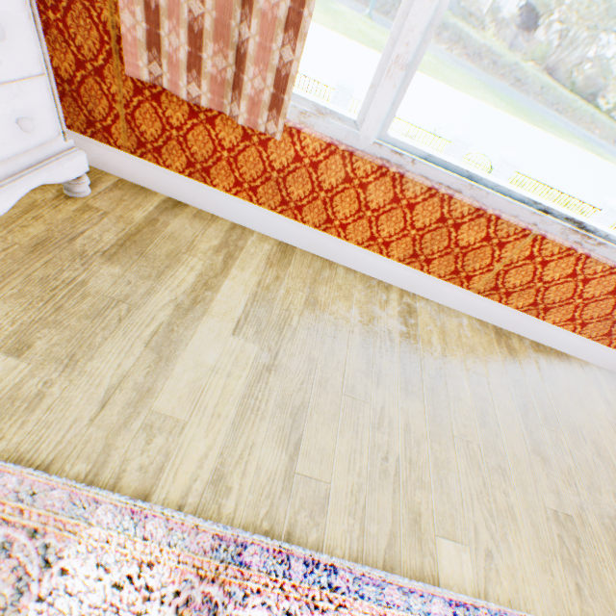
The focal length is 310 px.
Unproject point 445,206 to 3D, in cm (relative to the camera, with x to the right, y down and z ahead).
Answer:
(70, -52, 157)

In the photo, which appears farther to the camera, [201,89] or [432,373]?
[432,373]

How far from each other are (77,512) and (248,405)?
557 millimetres

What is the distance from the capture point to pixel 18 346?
1.06 meters

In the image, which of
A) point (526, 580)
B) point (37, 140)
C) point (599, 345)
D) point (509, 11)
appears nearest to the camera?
point (526, 580)

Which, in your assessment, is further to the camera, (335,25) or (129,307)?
(335,25)

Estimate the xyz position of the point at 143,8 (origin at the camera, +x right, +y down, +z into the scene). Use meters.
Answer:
(-0.62, -1.14, 1.17)

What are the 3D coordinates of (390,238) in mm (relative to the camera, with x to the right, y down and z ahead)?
(469, -397, 1754)

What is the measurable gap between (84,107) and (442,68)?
73576mm

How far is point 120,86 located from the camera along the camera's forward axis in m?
1.46

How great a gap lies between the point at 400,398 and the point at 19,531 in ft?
4.37

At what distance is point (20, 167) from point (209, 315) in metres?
0.95

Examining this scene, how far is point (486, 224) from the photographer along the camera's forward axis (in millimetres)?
1595

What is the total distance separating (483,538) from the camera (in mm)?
1146

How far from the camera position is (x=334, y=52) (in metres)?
30.2

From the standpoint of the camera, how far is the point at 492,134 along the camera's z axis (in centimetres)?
2898

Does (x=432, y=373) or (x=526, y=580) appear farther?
(x=432, y=373)

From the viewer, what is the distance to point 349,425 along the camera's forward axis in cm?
126

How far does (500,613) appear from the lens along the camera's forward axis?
38.6 inches

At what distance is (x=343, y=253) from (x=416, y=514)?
4.37 feet

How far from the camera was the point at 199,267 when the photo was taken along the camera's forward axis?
1554 mm

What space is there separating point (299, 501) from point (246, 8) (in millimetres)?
1740

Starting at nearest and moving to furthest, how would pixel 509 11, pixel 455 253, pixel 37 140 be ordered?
pixel 37 140 < pixel 455 253 < pixel 509 11
